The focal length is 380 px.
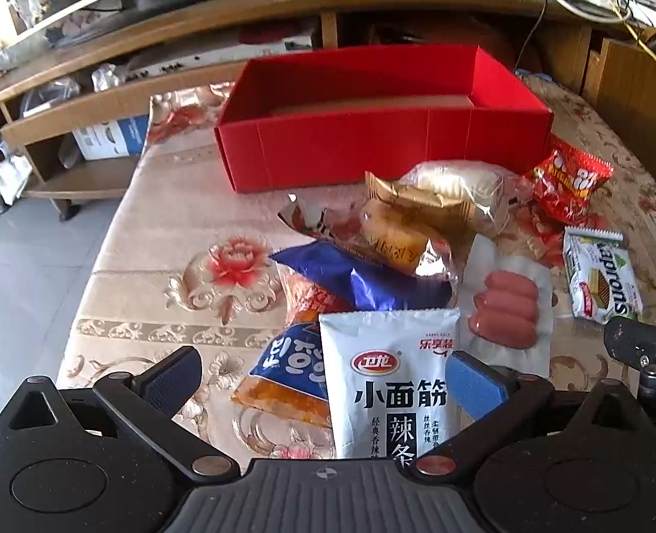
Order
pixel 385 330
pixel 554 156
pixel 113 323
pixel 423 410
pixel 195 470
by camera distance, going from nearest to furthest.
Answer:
pixel 195 470 → pixel 423 410 → pixel 385 330 → pixel 113 323 → pixel 554 156

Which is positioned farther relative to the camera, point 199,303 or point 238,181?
point 238,181

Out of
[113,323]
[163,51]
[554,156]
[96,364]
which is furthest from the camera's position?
[163,51]

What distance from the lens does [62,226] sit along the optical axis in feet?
2.599

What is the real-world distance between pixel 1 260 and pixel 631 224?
127.9 cm

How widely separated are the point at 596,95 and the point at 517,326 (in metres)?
0.459

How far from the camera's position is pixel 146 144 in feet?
1.506

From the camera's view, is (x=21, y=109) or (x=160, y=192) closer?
(x=160, y=192)

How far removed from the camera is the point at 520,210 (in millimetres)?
287

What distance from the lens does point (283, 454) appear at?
18.6 centimetres

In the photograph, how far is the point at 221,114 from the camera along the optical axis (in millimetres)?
291

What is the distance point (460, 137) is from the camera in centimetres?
28.4

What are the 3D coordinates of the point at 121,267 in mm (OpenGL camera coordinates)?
(-171, -1, -282)

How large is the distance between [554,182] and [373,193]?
0.529 feet

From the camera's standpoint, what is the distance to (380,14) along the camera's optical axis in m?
0.478

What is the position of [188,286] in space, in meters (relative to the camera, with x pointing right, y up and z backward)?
(-0.102, -0.015, -0.264)

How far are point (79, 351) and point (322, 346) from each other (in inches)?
7.27

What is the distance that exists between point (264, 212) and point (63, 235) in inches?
29.61

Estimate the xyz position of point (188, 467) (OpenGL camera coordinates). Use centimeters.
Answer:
(-2.6, -3.7, -6.0)

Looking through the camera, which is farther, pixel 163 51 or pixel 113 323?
pixel 163 51

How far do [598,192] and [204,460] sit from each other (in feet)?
1.247

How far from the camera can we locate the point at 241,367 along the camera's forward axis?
220 millimetres

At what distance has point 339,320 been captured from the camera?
0.634 feet
